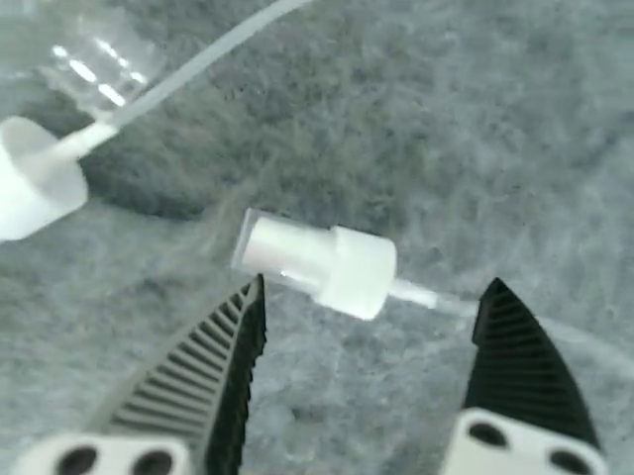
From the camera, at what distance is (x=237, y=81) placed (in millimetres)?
116

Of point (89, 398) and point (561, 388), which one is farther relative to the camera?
point (89, 398)

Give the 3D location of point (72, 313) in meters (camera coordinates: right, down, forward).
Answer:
(-0.078, 0.023, 0.142)

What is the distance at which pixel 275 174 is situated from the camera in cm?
12.5

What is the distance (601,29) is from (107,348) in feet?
0.55

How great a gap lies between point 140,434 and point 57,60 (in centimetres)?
9.3

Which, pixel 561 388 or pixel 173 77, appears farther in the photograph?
pixel 173 77

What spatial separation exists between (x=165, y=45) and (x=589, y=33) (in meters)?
0.11

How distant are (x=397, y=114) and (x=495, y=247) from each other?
5.0 centimetres

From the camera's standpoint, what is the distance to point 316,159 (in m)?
0.12

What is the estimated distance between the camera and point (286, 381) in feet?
0.50

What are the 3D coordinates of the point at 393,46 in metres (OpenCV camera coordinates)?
(0.019, -0.049, 0.112)

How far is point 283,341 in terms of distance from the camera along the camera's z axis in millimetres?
146

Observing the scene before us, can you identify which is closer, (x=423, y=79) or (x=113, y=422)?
(x=113, y=422)

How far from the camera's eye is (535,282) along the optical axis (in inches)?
5.41

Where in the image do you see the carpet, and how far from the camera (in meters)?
(496, 118), 0.119 meters

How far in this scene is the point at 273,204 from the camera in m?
0.13

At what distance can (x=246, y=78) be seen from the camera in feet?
0.38
